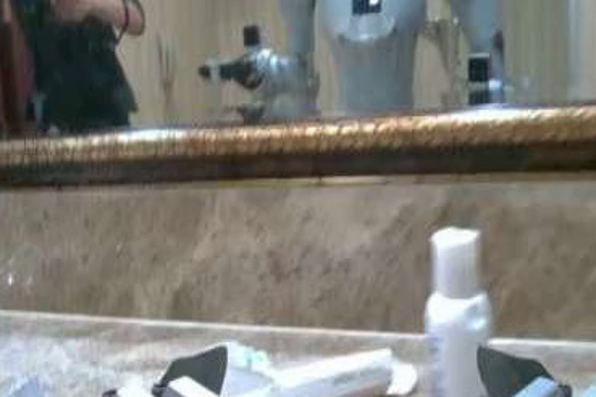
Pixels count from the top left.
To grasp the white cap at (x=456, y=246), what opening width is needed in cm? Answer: 2.6
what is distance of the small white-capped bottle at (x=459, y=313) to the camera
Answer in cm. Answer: 31.4
